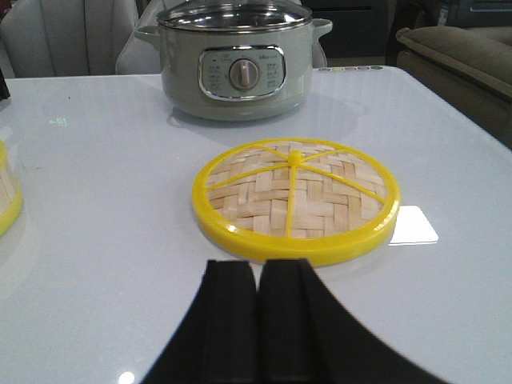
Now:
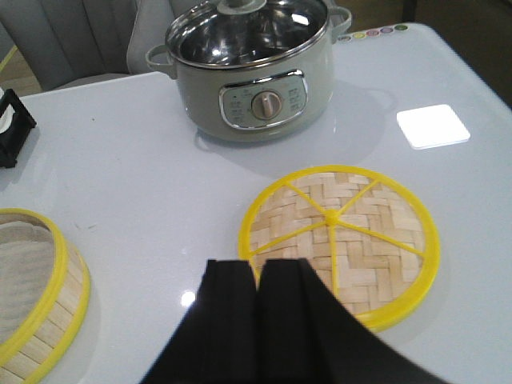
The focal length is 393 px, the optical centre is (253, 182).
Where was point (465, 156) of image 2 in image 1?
[430, 148]
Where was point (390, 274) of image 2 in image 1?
[348, 210]
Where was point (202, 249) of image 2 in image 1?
[154, 192]
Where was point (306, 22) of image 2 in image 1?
[289, 19]
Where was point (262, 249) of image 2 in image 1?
[218, 185]
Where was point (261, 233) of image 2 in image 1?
[220, 175]
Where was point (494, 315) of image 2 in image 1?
[456, 260]
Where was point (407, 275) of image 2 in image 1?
[366, 214]
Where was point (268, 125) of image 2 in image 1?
[243, 97]
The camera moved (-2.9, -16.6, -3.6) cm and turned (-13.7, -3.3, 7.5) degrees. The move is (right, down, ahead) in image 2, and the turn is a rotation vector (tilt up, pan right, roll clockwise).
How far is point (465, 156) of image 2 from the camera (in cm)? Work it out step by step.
Match in image 1: (430, 148)
Lens distortion: small
Corrected for the turn = (430, 148) rotated by (13.7, 3.3, -7.5) degrees = (457, 20)
Shift in y = 20 - 156 = -136 px
Pixels from centre = 20 - 182 = -162 px
Depth = (focal length × move down - pixels from centre × move ahead) / shift = (393 × (-16.6) - (-162) × (-3.6)) / (-136) = (-6523.8 - 583.2) / (-136) = -7107 / (-136) = 52.3 cm
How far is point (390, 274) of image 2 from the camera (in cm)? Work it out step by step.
Match in image 1: (348, 210)
Lens distortion: small
Corrected for the turn = (348, 210) rotated by (13.7, 3.3, -7.5) degrees = (371, 101)
Shift in y = 101 - 274 = -173 px
Pixels from centre = 101 - 182 = -81 px
Depth = (focal length × move down - pixels from centre × move ahead) / shift = (393 × (-16.6) - (-81) × (-3.6)) / (-173) = (-6523.8 - 291.6) / (-173) = -6815.4 / (-173) = 39.4 cm
